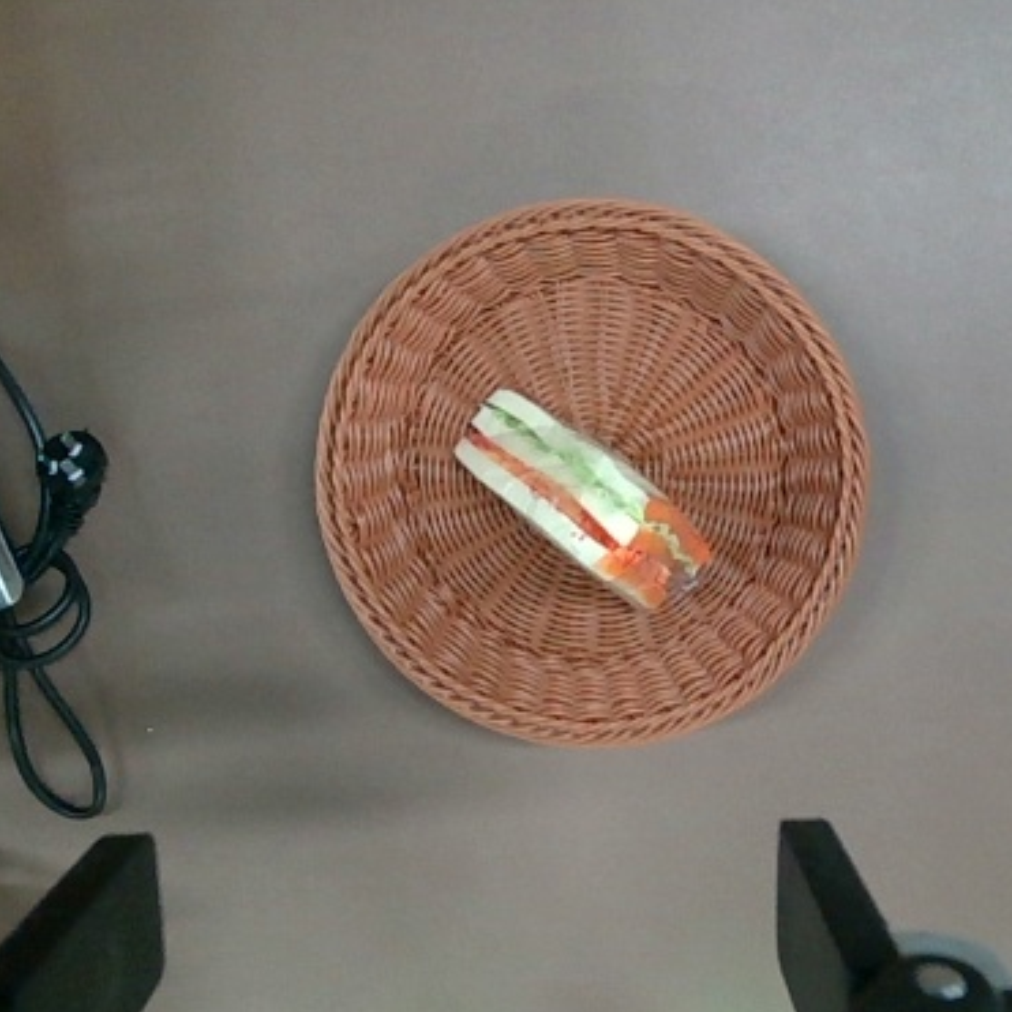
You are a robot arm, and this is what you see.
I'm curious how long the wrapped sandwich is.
15.2 centimetres
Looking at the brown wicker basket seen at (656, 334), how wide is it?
29.1 centimetres
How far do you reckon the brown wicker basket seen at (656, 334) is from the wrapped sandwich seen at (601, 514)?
14.0 centimetres
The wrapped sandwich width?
5.0 centimetres
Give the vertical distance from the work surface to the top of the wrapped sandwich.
13.4 centimetres
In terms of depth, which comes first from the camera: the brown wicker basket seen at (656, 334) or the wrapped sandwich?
The wrapped sandwich
